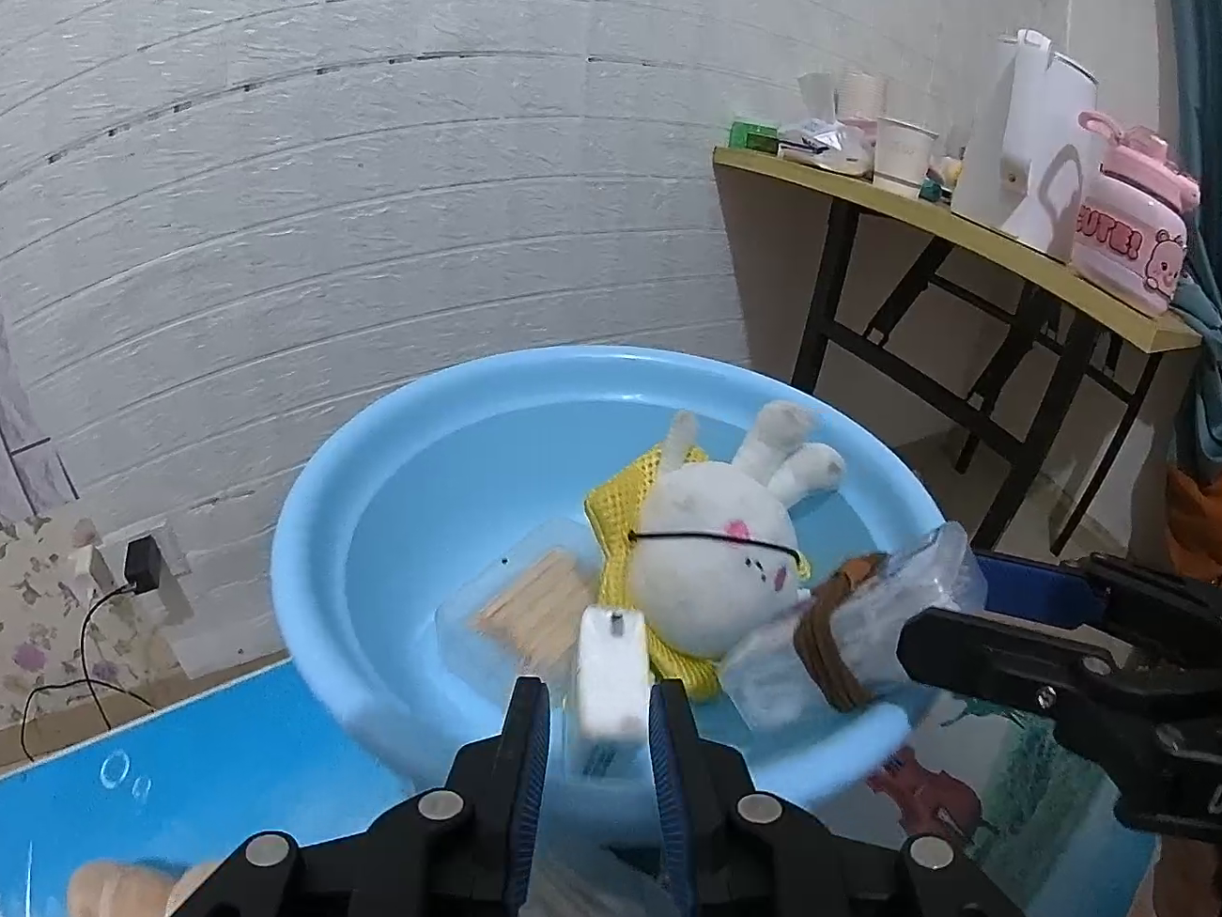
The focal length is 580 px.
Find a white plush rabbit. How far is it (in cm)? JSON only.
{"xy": [714, 564], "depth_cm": 20.8}
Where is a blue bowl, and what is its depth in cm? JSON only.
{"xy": [448, 471], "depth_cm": 27.2}
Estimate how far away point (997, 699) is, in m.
0.100
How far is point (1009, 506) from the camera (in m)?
0.575
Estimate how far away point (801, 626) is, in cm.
15.0
